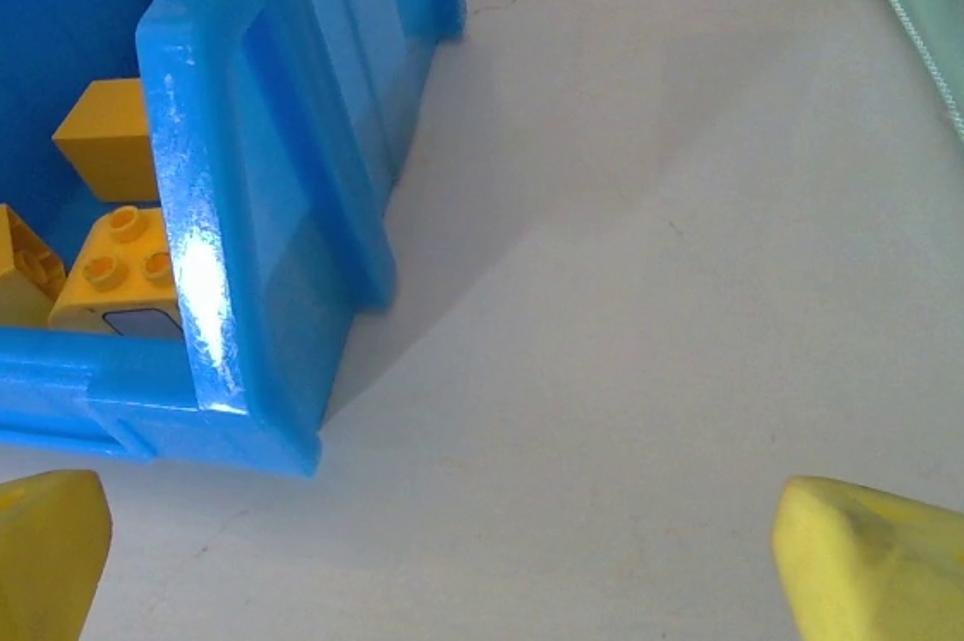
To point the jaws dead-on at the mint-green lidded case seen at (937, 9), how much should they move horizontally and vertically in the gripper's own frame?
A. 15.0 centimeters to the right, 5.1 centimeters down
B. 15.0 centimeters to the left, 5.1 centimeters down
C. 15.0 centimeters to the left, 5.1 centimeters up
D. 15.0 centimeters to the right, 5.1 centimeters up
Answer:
D
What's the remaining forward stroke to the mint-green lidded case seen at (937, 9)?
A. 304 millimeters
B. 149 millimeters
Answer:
B
